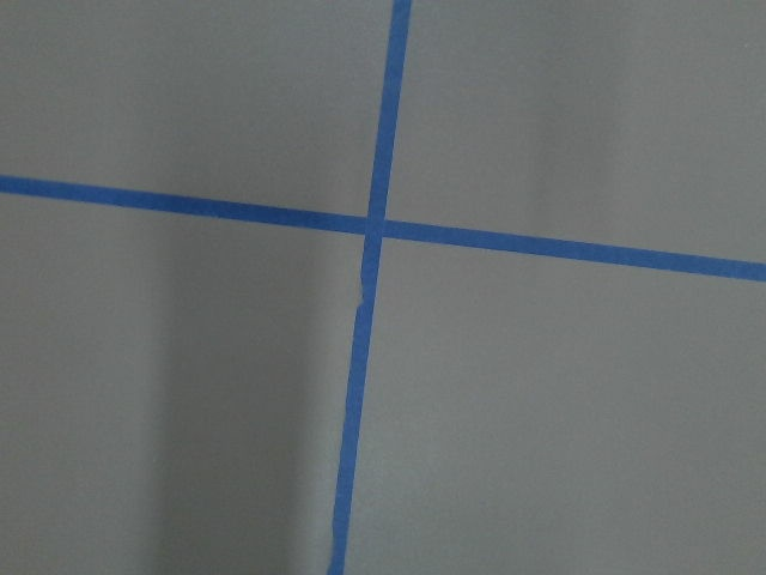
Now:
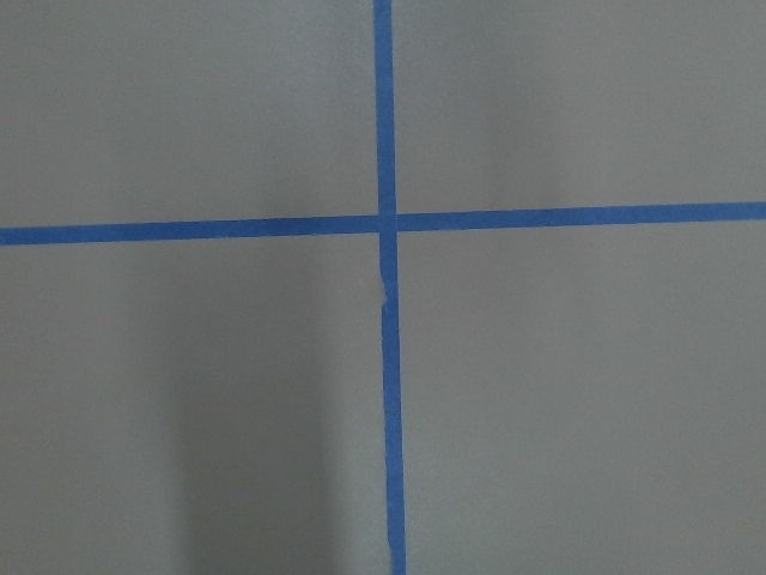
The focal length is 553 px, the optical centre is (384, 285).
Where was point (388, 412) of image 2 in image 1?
[349, 409]
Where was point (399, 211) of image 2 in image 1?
[387, 217]
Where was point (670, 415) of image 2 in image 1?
[618, 451]
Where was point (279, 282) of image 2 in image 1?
[260, 269]
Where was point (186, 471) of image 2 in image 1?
[147, 436]
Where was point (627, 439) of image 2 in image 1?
[573, 467]
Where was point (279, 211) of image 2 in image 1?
[269, 199]
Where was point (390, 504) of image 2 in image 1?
[338, 495]
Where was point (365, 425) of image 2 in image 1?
[325, 418]
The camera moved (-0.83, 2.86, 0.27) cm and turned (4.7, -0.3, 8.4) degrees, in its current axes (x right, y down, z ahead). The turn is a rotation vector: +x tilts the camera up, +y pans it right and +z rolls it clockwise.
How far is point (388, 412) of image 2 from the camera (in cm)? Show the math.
In image 1: (349, 409)
Lens distortion: small
Corrected for the turn = (349, 409) rotated by (-4.7, 0.3, -8.4) degrees = (373, 461)
Shift in y = 461 - 412 = 49 px
Pixels from centre = 461 - 285 = 176 px
Depth = (focal length * move down - pixels from centre * move ahead) / shift = (553 * 2.86 - 176 * 0.27) / 49 = (1581.58 - 47.52) / 49 = 1534.06 / 49 = 31.3 cm
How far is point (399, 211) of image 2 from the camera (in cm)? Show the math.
In image 1: (387, 217)
Lens distortion: small
Corrected for the turn = (387, 217) rotated by (-4.7, 0.3, -8.4) degrees = (383, 263)
Shift in y = 263 - 211 = 52 px
Pixels from centre = 263 - 285 = -22 px
Depth = (focal length * move down - pixels from centre * move ahead) / shift = (553 * 2.86 - (-22) * 0.27) / 52 = (1581.58 - (-5.94)) / 52 = 1587.52 / 52 = 30.5 cm
